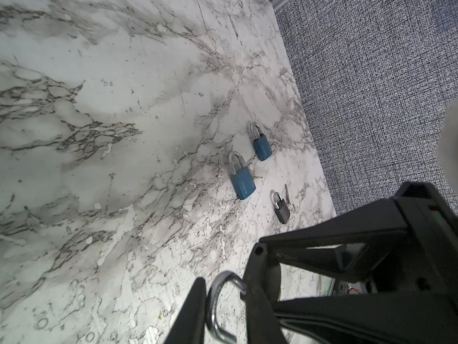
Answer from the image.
Question: How far left or right of the fingertips is the blue padlock seen at (242, 182)? In inches, please.
Answer: 1.1 inches to the right

Question: From the fingertips, how far forward (along the gripper axis) is the blue padlock seen at (242, 182)? In inches, please.
Answer: 7.4 inches

